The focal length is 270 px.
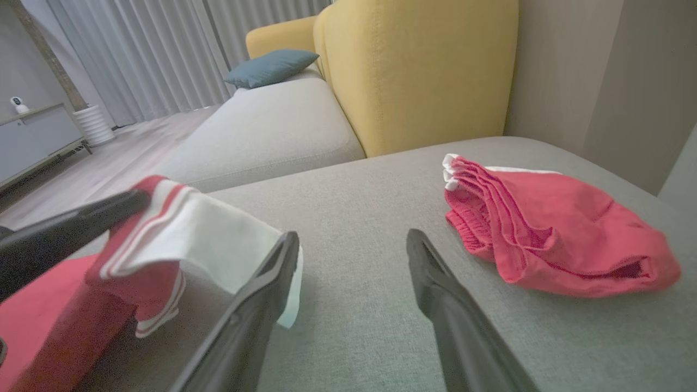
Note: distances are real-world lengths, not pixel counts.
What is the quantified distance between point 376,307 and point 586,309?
157mm

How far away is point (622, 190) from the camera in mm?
297

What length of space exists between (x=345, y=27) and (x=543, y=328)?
71.2cm

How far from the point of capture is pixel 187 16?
2.942m

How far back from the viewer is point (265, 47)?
2.485m

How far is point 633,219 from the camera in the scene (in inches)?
7.86

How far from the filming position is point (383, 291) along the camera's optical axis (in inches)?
9.10

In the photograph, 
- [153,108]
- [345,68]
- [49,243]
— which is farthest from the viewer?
[153,108]

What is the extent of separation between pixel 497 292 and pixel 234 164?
0.611 m

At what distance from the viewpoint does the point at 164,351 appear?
21.5 cm

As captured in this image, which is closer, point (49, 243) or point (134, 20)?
point (49, 243)

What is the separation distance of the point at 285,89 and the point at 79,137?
2.586 metres

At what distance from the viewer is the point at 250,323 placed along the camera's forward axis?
0.070 m

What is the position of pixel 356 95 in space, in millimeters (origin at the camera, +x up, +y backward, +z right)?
(296, -642, 20)

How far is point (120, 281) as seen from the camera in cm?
13.4

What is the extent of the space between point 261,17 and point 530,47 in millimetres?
3569

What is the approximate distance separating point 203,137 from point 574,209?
89.9 centimetres

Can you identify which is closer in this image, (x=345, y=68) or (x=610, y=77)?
(x=610, y=77)

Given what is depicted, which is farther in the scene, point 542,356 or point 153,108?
point 153,108

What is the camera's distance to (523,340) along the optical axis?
18.5 centimetres

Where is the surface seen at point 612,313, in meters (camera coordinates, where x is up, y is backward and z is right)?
(-0.071, -0.189, 0.195)

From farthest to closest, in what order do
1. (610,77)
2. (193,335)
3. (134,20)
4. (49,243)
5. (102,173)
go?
(134,20), (102,173), (610,77), (193,335), (49,243)

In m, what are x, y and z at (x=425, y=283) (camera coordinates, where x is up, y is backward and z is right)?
(-0.020, -0.082, 0.023)
